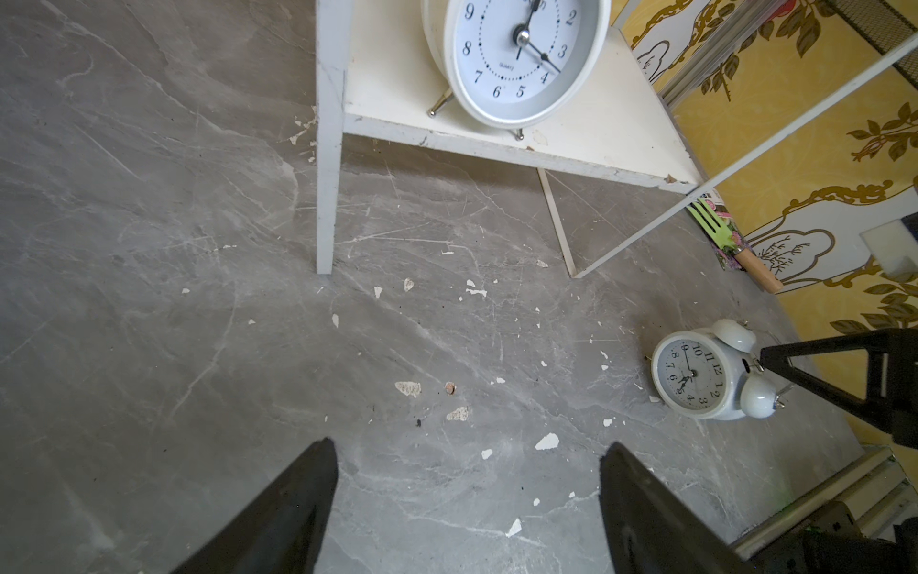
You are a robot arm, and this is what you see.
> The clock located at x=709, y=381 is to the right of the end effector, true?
yes
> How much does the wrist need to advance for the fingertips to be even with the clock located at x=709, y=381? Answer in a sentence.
In the gripper's forward direction, the gap from the tips to the clock located at x=709, y=381 measures 17.3 cm.
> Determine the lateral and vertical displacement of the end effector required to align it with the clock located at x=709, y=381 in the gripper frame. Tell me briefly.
Shift 24.1 cm to the right and 13.7 cm down.
